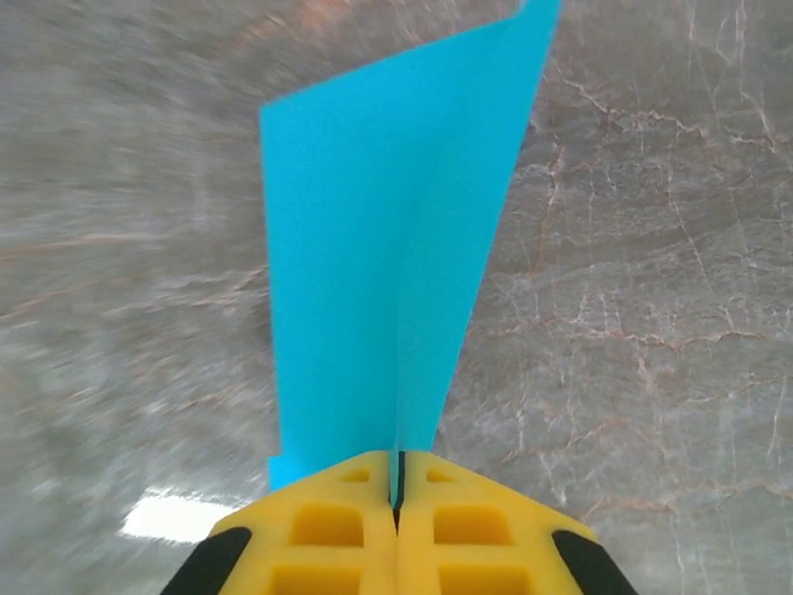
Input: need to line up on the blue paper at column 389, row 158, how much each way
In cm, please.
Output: 0 cm to the left and 5 cm up.
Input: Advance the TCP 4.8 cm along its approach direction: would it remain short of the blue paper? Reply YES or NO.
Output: YES.
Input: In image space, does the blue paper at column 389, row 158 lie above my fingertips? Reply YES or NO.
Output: YES.
